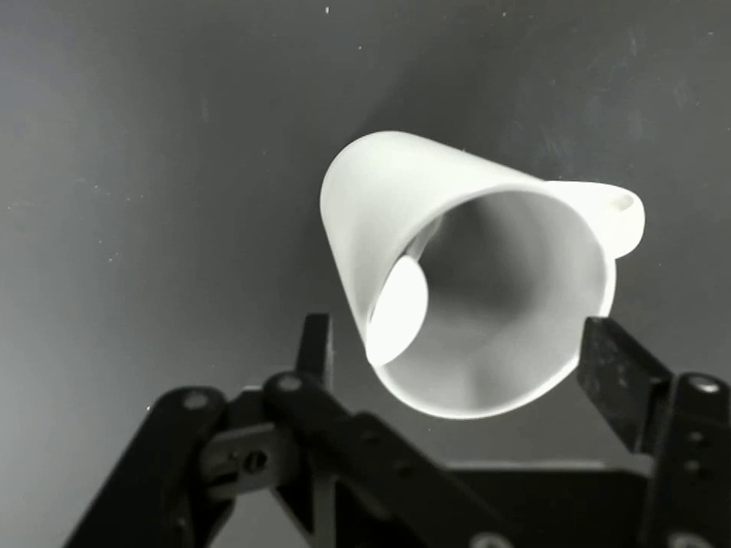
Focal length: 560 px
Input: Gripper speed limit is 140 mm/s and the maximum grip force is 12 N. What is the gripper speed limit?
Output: 140 mm/s
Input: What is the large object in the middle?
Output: A white cup
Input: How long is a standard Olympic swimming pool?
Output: A standard Olympic swimming pool is 50 metres long.
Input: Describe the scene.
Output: A white cup with a handle sits on a dark grey surface, with a white spoon-like utensil inside it. The black fingers of a gripper reach in from the bottom of the picture.
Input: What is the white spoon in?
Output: The cup
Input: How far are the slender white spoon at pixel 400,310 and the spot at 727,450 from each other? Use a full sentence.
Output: The straight-line distance between the slender white spoon at pixel 400,310 and the spot at 727,450 is 3.8 inches.
